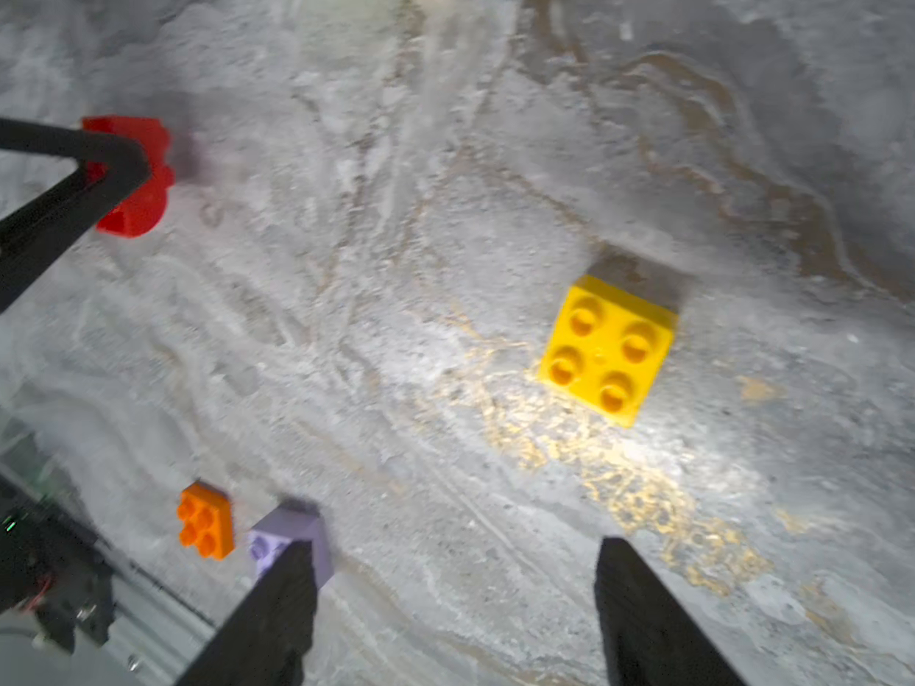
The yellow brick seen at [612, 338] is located seventy-six millimetres from the end effector's fingertips.
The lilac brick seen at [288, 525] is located one hundred seventy-nine millimetres from the end effector's fingertips.
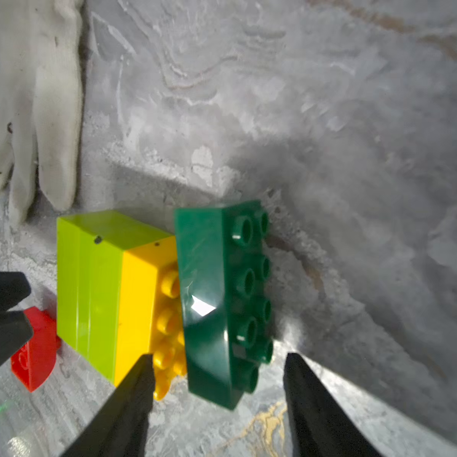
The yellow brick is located thirty-five millimetres from the end effector's fingertips.
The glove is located two hundred seven millimetres from the end effector's fingertips.
